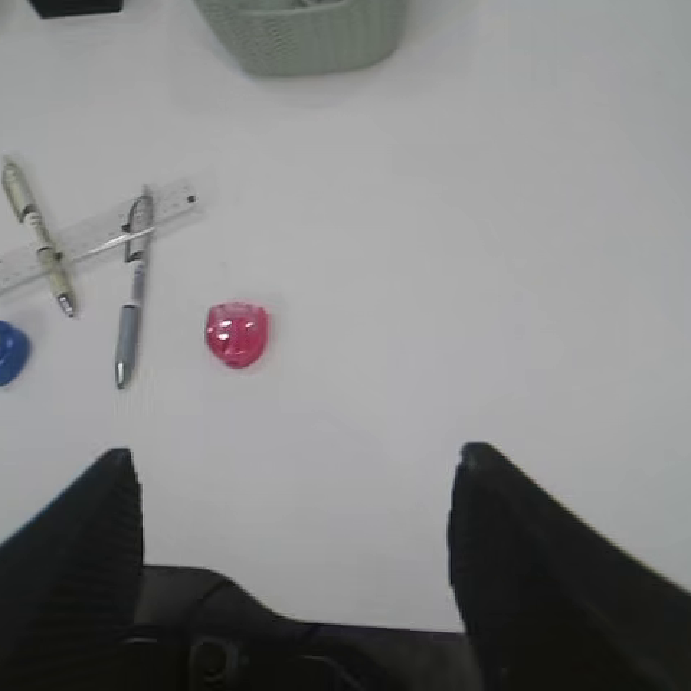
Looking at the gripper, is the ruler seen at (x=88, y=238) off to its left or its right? Left.
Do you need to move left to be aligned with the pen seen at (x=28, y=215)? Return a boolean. True
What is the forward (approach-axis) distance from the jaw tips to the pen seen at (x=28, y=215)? 39.8 cm.
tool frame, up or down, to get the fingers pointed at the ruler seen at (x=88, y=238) Down.
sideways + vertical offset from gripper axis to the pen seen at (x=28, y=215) Left by 18.1 cm / down by 7.0 cm.
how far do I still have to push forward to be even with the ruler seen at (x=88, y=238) 37.7 cm.
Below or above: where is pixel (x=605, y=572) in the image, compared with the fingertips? Below.
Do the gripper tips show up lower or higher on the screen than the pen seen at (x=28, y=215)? Lower.
